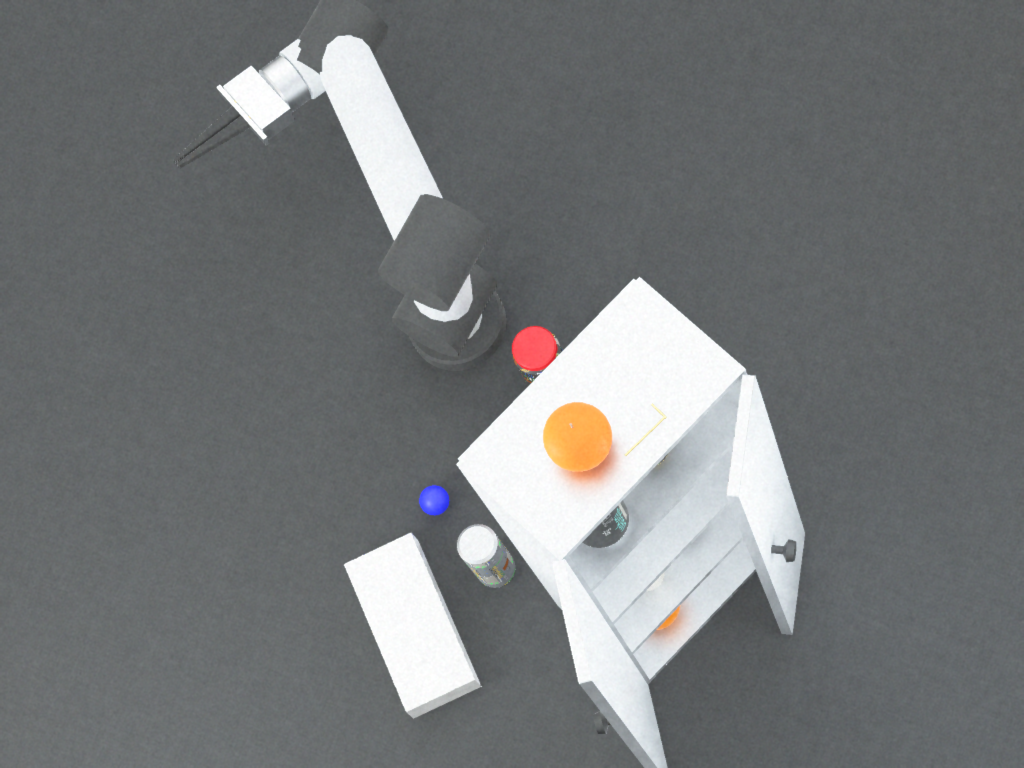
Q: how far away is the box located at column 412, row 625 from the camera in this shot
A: 352 cm.
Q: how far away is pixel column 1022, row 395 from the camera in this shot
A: 351 cm.
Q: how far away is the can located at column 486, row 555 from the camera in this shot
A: 344 cm.
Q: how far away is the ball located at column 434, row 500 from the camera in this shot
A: 358 cm.
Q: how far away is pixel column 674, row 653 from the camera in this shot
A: 348 cm.
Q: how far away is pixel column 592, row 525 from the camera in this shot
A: 288 cm.
